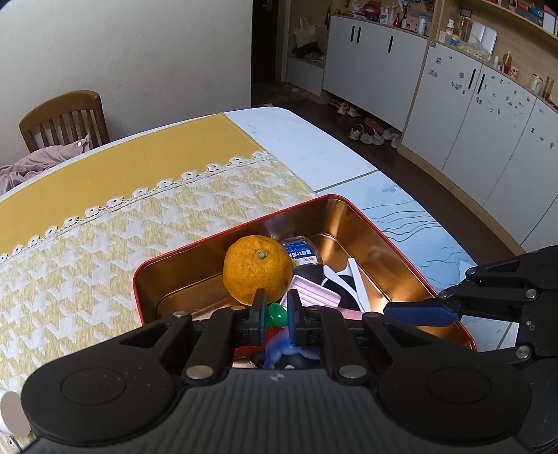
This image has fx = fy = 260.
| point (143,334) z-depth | 0.078 metres |
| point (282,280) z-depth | 0.183 metres |
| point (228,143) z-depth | 0.387 metres |
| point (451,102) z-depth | 1.290 metres |
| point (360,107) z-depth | 2.018 metres |
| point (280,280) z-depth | 0.181 metres |
